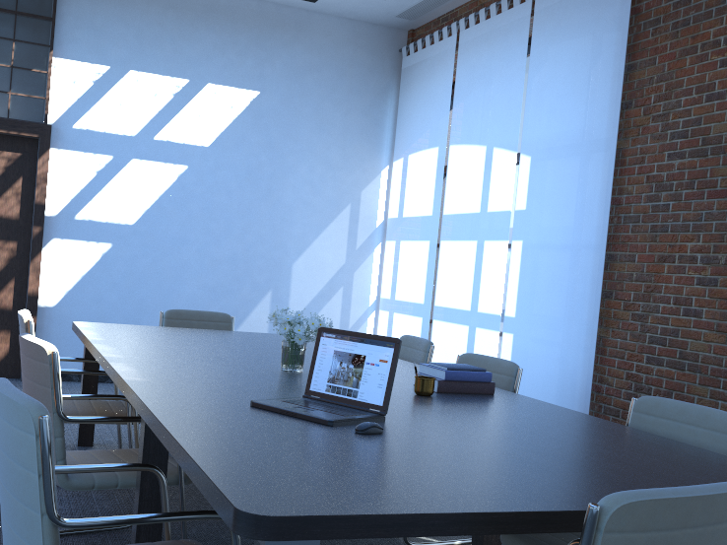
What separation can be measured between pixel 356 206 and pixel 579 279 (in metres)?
3.67

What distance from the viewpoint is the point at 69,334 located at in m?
8.41

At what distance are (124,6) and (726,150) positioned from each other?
5836 mm

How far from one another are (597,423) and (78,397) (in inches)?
88.3

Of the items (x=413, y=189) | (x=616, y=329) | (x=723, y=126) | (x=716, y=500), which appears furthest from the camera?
(x=413, y=189)

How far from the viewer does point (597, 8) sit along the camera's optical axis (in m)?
6.44

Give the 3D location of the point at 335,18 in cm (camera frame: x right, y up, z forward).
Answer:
(-30, 269, 936)

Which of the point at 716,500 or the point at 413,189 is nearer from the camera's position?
the point at 716,500

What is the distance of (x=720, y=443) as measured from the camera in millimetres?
3129

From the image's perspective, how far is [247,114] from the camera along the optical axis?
9.03 m

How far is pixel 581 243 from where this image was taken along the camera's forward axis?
6344 mm

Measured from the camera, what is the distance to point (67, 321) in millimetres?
8401

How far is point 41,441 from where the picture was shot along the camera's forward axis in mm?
2019

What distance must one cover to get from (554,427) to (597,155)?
3.55 m

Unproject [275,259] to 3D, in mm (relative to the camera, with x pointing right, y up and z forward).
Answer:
(-929, 133, 9186)

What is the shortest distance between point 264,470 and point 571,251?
4.77m

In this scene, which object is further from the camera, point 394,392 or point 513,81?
point 513,81

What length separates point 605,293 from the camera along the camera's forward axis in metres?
6.17

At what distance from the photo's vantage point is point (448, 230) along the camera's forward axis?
8.24 meters

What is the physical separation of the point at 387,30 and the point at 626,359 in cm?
512

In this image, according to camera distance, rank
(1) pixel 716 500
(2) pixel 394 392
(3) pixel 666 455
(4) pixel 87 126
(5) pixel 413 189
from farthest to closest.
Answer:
(5) pixel 413 189 → (4) pixel 87 126 → (2) pixel 394 392 → (3) pixel 666 455 → (1) pixel 716 500

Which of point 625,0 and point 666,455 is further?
point 625,0

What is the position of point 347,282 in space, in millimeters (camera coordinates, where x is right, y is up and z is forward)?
(-178, -109, 9506)
